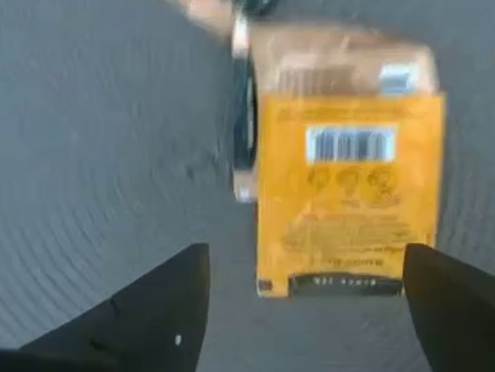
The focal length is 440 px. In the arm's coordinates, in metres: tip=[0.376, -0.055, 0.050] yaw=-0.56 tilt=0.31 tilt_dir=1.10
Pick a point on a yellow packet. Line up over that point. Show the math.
Yellow packet: pixel (349, 147)
Going straight down, the gripper lands at: (302, 231)
Offset right in the picture ~ 0.016 m
Offset up in the picture ~ 0.030 m
Picture right, in the arm's axes = (cos(yaw), sin(yaw)) = (cos(-0.56), sin(-0.56)) = (0.847, -0.531)
Picture up, in the arm's axes = (-sin(yaw), cos(yaw)) = (0.531, 0.847)
Move = offset right * picture right + offset up * picture up = 0.016 * (0.847, -0.531) + 0.030 * (0.531, 0.847) = (0.029, 0.017) m
Goal = tip + move = (0.376, -0.055) + (0.029, 0.017) = (0.405, -0.038) m
Distance to move = sqrt(0.029**2 + 0.017**2) = 0.034 m
Lined up to begin with (within 0.02 m)? 0.034 >= 0.02, so no
